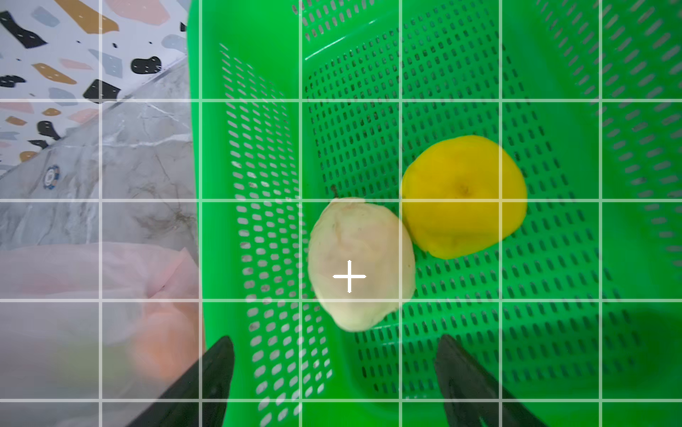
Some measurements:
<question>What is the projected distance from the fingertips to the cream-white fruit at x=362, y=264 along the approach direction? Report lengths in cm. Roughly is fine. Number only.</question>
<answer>5</answer>
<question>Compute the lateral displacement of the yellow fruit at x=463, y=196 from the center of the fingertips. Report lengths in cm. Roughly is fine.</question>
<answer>right: 7</answer>
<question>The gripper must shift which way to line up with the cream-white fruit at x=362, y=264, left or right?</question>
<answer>right</answer>
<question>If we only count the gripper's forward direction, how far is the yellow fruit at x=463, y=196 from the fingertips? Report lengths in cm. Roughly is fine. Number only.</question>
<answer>5</answer>
